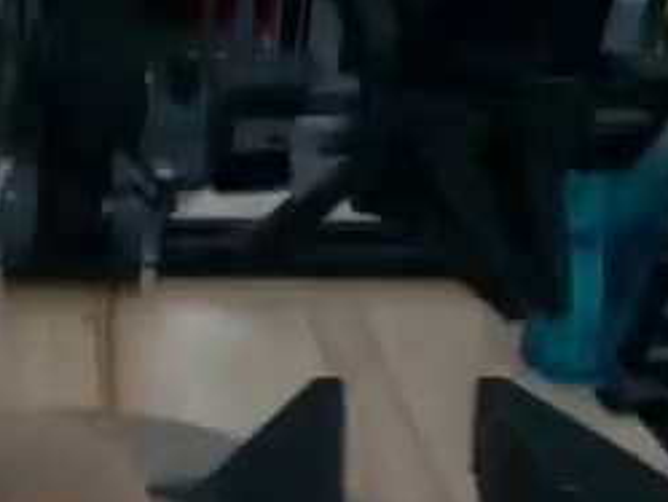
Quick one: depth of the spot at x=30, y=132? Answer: Roughly 581 mm.
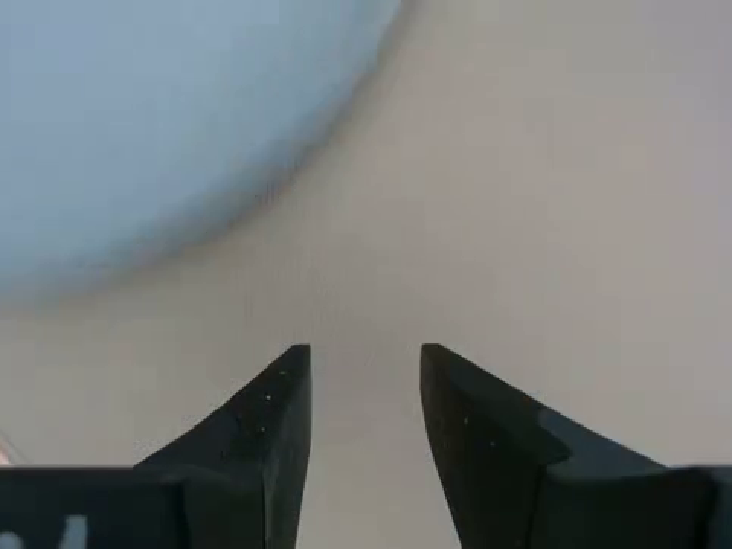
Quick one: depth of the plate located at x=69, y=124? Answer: Roughly 129 mm.
